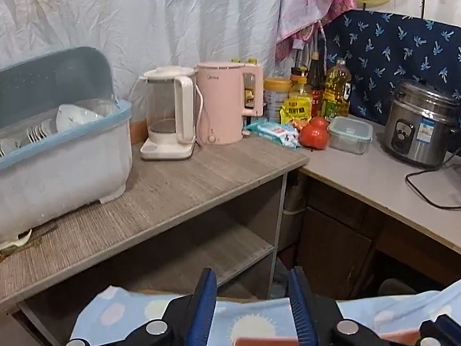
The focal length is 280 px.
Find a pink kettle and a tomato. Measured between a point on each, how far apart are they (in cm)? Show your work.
Pink kettle: pixel (224, 102), depth ≈ 73.1 cm
Tomato: pixel (314, 131), depth ≈ 85.0 cm
Difference in the image plane ≈ 27.8 cm
Depth difference = 85.0 - 73.1 = 11.9 cm
Distance = √(difference in the image plane² + depth difference²) = √(27.8² + 11.9²) = 30.2 cm
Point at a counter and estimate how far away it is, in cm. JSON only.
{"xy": [378, 179], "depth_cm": 73.2}
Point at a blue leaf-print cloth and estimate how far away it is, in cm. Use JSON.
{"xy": [456, 56], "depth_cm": 74.2}
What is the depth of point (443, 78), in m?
0.83
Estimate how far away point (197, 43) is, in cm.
79.4
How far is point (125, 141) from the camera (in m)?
0.49
